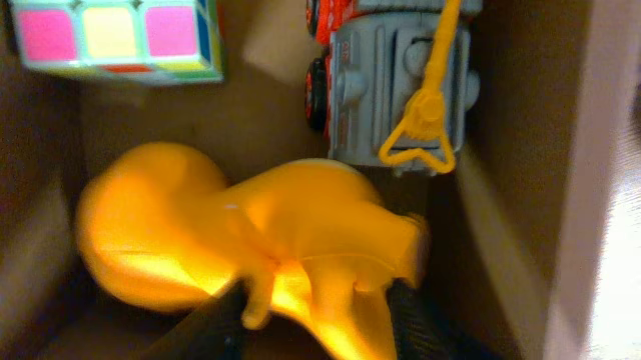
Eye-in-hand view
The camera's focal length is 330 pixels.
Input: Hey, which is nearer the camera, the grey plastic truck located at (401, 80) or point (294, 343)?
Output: grey plastic truck located at (401, 80)
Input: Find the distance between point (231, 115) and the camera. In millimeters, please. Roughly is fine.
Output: 164
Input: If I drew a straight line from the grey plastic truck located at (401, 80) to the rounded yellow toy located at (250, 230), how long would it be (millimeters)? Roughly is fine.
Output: 71
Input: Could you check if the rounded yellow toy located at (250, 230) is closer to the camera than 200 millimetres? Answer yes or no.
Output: Yes.
